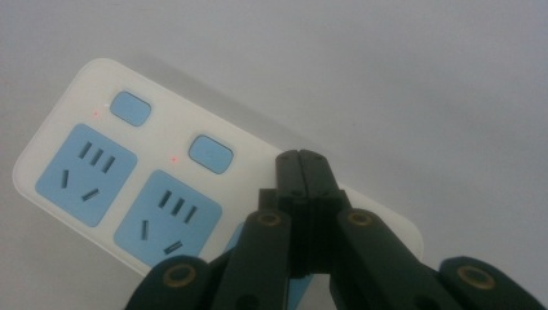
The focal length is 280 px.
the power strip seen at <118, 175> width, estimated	6.9 centimeters.
